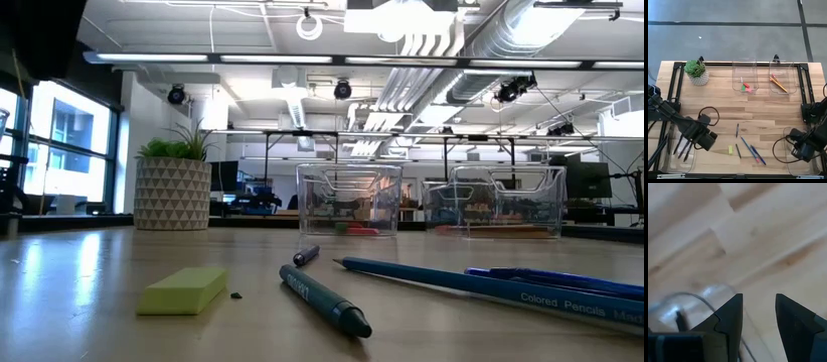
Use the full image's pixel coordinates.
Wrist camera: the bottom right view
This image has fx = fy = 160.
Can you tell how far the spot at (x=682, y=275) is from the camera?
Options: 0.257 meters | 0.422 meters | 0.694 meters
0.257 meters
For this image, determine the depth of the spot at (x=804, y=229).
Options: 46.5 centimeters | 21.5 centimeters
21.5 centimeters
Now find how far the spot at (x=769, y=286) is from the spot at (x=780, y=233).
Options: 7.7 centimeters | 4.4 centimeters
7.7 centimeters
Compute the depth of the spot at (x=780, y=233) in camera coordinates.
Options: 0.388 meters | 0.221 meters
0.221 meters
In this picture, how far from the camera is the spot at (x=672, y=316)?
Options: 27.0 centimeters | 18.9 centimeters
27.0 centimeters
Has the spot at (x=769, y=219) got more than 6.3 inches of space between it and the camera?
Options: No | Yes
Yes
